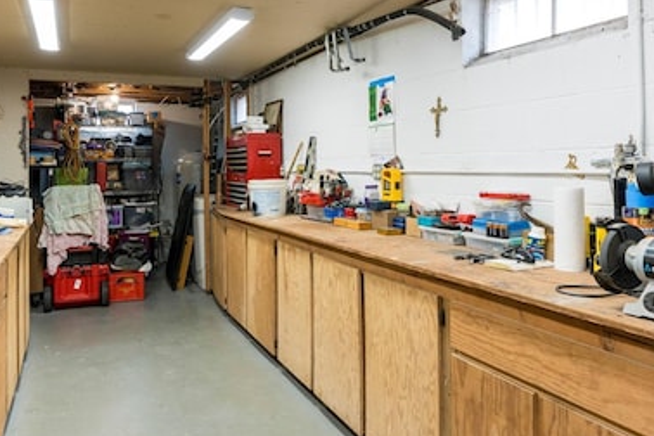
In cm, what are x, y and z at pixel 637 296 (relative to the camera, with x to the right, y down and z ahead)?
(93, 23, 165)

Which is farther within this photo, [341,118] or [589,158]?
[341,118]

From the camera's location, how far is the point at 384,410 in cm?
251

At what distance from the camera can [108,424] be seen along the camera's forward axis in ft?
9.55

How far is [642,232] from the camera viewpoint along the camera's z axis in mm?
1715

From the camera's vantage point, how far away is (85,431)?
2.83m

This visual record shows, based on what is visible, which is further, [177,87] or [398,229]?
[177,87]

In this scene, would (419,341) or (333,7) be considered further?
(333,7)

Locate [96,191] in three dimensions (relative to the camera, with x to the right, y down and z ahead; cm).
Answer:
(-239, -29, 519)

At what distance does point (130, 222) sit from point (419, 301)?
4722 mm

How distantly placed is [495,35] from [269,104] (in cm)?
303

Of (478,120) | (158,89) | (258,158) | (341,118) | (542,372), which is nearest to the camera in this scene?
(542,372)

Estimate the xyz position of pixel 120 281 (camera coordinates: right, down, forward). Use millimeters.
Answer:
(-2190, 651, 5414)

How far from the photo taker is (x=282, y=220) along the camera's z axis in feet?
13.4

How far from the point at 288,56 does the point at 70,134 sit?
2675 millimetres

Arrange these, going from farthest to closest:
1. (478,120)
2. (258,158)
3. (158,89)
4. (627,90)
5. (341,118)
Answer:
1. (158,89)
2. (258,158)
3. (341,118)
4. (478,120)
5. (627,90)

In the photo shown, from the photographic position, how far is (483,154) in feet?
9.15

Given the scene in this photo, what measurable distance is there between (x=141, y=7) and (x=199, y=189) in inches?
135

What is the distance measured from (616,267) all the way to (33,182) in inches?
233

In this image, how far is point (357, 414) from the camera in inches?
108

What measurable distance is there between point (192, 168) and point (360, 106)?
12.1ft

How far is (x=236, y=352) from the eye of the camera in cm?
402

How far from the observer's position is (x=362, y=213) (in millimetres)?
3474
